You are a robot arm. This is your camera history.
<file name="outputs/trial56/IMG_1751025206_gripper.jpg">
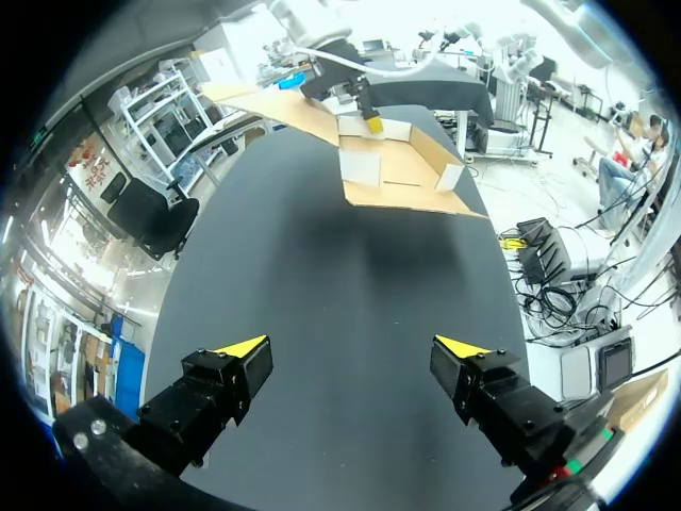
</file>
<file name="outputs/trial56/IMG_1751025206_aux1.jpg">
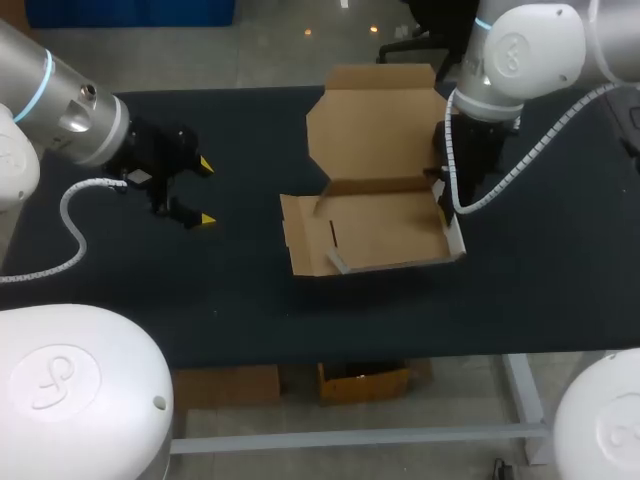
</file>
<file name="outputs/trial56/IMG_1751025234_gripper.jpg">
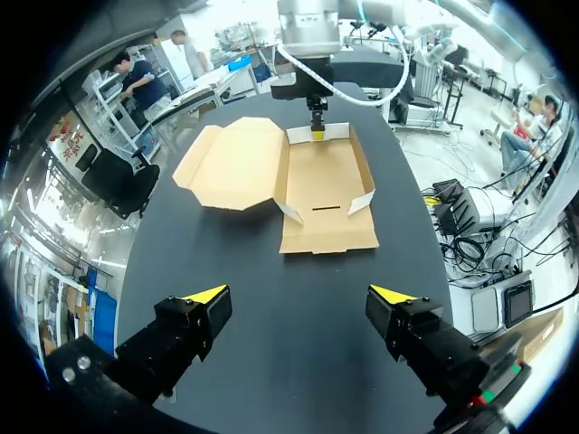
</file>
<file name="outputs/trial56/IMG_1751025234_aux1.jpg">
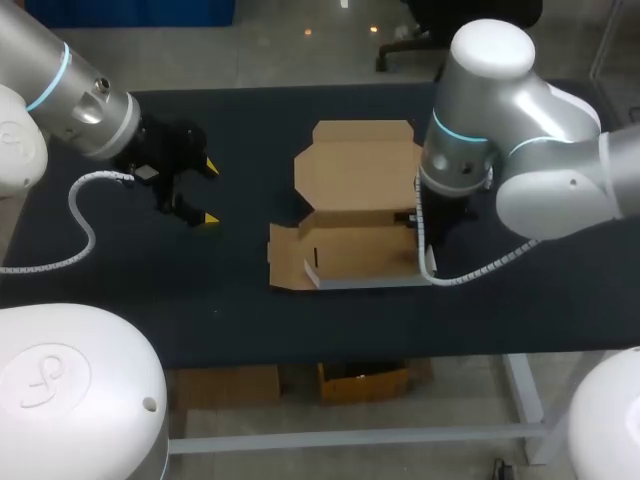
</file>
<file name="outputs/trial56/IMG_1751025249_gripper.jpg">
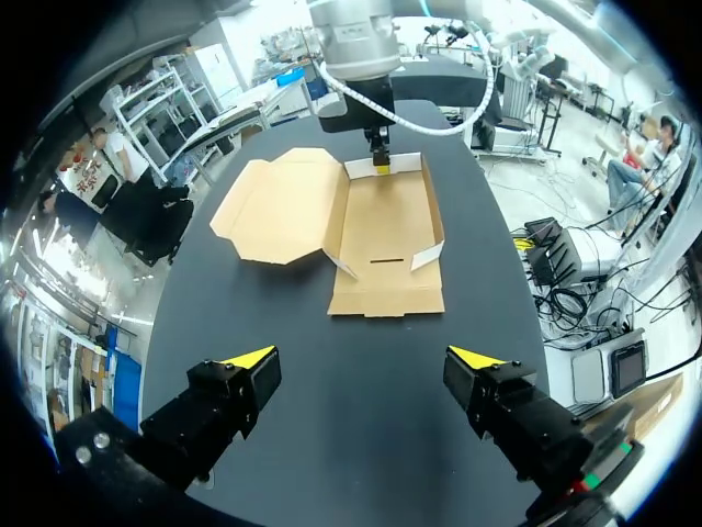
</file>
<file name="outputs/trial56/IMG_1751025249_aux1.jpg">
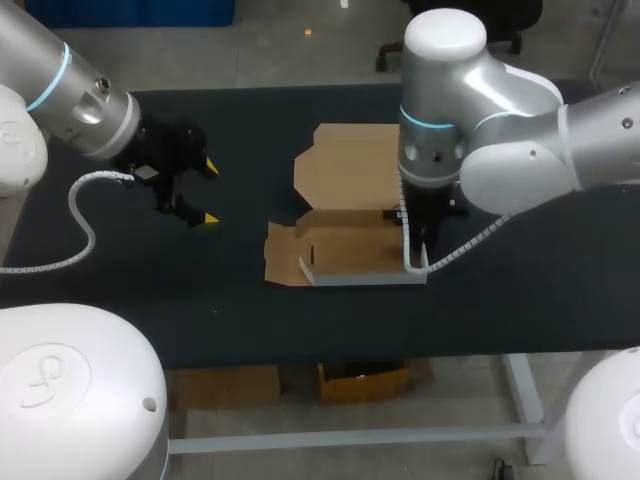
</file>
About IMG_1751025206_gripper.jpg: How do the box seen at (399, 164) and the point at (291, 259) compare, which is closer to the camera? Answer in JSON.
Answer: {"answer": "box seen at (399, 164)"}
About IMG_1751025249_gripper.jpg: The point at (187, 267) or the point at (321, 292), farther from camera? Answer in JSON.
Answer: {"answer": "point at (187, 267)"}
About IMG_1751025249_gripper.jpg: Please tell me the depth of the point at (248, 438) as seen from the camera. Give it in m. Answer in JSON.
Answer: {"answer_m": 0.221}
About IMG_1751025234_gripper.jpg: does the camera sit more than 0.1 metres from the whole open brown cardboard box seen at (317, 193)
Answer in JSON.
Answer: {"answer": true}
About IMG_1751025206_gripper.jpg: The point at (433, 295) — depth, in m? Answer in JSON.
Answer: {"answer_m": 0.280}
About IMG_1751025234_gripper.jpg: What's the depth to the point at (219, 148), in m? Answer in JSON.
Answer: {"answer_m": 0.339}
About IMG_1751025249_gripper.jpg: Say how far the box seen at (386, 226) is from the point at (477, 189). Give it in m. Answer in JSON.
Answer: {"answer_m": 0.183}
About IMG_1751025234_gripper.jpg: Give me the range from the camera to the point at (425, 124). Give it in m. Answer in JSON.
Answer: {"answer_m": 1.308}
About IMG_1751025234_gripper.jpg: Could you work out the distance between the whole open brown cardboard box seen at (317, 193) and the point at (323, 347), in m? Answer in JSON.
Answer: {"answer_m": 0.250}
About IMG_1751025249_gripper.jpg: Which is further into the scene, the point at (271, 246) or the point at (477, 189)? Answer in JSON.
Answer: {"answer": "point at (477, 189)"}
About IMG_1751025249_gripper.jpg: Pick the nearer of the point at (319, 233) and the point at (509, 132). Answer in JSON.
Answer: {"answer": "point at (319, 233)"}
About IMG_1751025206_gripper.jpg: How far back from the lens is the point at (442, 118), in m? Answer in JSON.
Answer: {"answer_m": 1.515}
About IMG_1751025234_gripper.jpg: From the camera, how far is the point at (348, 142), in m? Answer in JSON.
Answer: {"answer_m": 0.392}
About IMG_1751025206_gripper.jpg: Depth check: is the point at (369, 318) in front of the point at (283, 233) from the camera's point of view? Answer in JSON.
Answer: {"answer": true}
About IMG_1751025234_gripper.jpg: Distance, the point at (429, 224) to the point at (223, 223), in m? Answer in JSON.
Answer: {"answer_m": 0.371}
